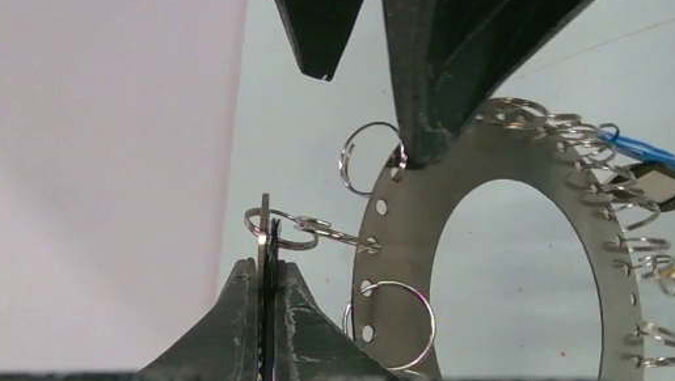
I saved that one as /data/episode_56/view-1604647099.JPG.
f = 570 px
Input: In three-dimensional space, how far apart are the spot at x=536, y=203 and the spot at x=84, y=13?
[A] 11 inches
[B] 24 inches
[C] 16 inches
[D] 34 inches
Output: B
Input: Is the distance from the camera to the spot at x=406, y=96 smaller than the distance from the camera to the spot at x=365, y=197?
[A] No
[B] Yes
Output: B
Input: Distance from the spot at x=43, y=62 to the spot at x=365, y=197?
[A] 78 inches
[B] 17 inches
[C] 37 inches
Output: B
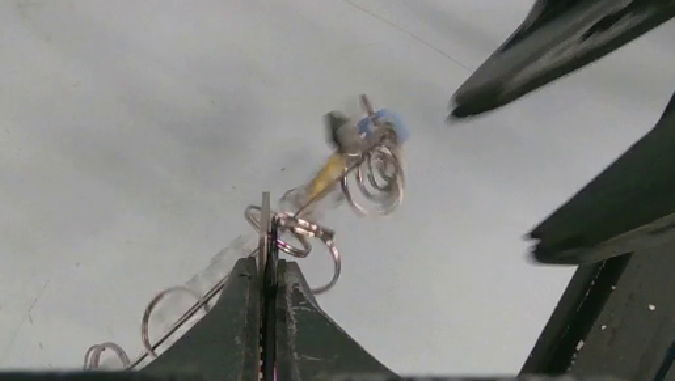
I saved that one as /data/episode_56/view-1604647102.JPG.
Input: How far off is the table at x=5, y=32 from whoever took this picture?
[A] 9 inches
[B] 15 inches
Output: B
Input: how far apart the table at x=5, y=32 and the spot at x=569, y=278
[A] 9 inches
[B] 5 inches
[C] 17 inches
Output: C
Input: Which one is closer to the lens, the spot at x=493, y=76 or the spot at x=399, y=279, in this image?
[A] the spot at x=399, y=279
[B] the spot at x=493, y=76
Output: B
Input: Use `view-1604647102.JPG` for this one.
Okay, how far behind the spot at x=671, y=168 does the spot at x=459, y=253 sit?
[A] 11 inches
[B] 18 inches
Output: A
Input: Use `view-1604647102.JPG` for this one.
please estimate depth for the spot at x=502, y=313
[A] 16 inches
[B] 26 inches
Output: A
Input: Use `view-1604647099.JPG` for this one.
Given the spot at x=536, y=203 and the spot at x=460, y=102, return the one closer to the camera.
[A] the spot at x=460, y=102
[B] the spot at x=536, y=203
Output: A
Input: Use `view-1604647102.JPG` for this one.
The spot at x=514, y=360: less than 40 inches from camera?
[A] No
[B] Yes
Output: B
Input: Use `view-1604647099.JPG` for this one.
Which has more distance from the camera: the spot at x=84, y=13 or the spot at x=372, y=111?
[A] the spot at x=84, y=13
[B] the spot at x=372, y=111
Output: A
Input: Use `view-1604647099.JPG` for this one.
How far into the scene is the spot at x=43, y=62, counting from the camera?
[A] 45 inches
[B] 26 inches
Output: B
